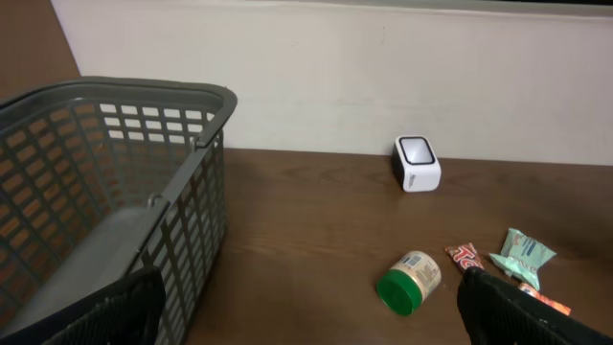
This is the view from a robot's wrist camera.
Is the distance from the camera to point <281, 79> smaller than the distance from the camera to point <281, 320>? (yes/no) no
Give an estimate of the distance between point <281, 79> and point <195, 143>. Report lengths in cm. 44.0 cm
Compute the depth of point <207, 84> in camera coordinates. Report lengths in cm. 45.5 cm
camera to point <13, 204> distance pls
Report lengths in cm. 40.5 cm
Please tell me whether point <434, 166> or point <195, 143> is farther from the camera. point <434, 166>
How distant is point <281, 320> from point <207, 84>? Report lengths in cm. 36.7 cm
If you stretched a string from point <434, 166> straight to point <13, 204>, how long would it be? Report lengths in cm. 72.6 cm
